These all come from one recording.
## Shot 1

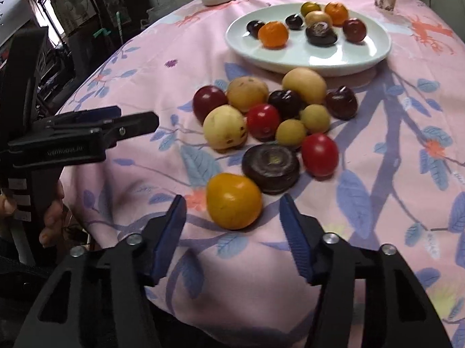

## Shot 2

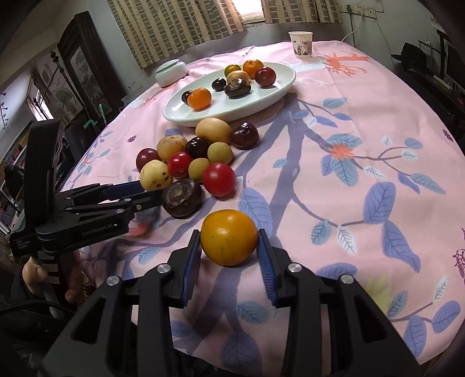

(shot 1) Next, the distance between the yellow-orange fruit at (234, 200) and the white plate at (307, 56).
About 22.5 centimeters

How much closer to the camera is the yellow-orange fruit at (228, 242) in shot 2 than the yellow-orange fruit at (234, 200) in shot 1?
2.8 centimeters

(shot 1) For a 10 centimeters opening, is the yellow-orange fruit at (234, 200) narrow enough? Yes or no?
Yes

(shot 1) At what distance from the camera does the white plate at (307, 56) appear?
About 25.2 centimeters

